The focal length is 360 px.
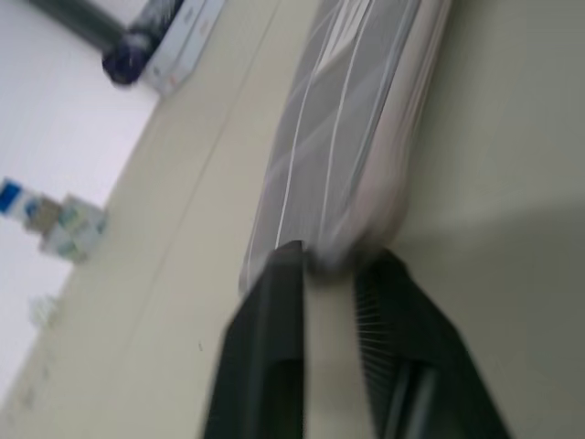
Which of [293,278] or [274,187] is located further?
[274,187]

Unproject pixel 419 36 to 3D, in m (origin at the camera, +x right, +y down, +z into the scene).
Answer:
(0.036, -0.053, 0.102)

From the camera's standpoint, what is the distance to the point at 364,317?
0.249 feet

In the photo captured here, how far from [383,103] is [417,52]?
20 mm

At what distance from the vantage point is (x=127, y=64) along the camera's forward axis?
500 millimetres

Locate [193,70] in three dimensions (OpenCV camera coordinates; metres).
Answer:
(-0.142, -0.217, 0.518)

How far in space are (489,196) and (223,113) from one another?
269 millimetres

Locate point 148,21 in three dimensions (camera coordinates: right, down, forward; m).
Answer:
(-0.207, -0.289, 0.515)

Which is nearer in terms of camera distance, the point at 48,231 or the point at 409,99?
the point at 409,99

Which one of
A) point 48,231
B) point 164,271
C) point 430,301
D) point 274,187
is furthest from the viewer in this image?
point 48,231

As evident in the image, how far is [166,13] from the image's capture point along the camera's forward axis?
53.2cm

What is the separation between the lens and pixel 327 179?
10.2cm

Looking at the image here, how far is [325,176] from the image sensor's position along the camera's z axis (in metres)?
0.10

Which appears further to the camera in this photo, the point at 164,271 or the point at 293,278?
the point at 164,271

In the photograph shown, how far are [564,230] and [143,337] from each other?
23.9 centimetres

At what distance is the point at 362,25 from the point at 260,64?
0.18 m

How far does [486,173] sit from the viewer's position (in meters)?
0.10

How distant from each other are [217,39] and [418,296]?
506 mm

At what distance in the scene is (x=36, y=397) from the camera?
38.8cm

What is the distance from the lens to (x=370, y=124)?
9.3 cm

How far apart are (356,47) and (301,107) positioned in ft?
0.12

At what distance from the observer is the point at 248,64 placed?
0.33 m

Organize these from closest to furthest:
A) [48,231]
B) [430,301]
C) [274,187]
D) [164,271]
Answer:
1. [430,301]
2. [274,187]
3. [164,271]
4. [48,231]
